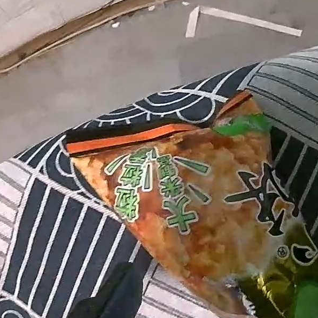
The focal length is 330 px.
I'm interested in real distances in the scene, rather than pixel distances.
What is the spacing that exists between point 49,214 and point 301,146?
128mm

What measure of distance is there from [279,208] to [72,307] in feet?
0.395

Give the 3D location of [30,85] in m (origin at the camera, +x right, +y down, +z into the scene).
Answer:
(-0.294, -0.161, 0.684)

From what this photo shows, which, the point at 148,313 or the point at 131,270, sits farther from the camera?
the point at 148,313

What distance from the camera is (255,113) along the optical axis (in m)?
0.133

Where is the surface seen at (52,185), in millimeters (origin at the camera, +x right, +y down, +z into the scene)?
(-54, 12, 159)

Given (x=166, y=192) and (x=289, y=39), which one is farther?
(x=289, y=39)

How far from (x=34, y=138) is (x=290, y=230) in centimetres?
63.2

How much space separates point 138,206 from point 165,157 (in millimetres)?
18

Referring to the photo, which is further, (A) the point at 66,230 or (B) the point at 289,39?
(B) the point at 289,39

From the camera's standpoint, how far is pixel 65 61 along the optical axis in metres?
0.677

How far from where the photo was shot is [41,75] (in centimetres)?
68.3

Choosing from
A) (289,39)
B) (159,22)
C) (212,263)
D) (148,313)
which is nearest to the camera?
(212,263)

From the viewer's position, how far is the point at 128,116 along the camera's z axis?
16.1 cm

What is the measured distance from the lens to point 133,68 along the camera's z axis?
63.2 centimetres

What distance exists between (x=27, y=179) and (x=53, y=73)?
57.5 centimetres

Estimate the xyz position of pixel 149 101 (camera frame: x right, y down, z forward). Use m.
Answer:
(-0.005, -0.029, 0.167)

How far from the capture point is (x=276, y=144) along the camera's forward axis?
14.6 cm

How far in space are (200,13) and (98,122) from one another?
0.556 meters

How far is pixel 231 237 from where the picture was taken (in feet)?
0.301

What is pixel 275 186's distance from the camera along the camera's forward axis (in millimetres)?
99

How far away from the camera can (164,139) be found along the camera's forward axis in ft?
0.371

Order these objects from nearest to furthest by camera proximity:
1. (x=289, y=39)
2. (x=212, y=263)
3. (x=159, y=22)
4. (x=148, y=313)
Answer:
(x=212, y=263) → (x=148, y=313) → (x=289, y=39) → (x=159, y=22)
